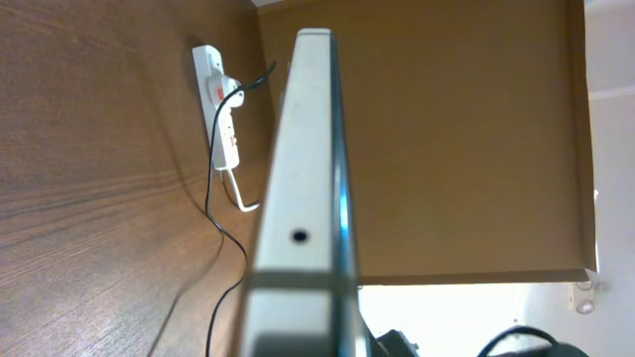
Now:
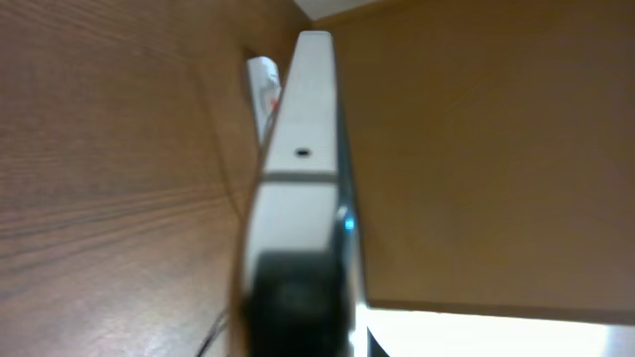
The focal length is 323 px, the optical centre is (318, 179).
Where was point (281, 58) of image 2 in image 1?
[226, 46]
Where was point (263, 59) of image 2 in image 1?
[208, 48]
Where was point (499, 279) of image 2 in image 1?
[436, 249]
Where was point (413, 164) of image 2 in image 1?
[358, 147]
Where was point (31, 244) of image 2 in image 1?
out of view
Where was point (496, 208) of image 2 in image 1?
[432, 186]
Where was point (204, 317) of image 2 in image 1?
[161, 299]
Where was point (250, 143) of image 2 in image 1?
[198, 131]
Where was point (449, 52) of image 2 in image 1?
[388, 41]
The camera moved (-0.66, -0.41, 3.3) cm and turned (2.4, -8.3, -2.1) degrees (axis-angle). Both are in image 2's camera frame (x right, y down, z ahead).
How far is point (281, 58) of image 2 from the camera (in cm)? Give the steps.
Same point in image 1: (226, 46)
Lens distortion: small
With the camera's turn undone = (226, 46) rotated by (-2.4, 8.3, 2.1) degrees = (280, 63)
Disparity in y = 63 - 58 = 5 px, too small to triangulate
Estimated depth ≈ 66.1 cm
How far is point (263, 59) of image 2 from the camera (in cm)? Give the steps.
Same point in image 1: (208, 48)
Lens distortion: small
With the camera's turn undone = (208, 48) rotated by (-2.4, 8.3, 2.1) degrees = (264, 65)
Disparity in y = 65 - 59 = 6 px, too small to triangulate
Estimated depth ≈ 52.3 cm
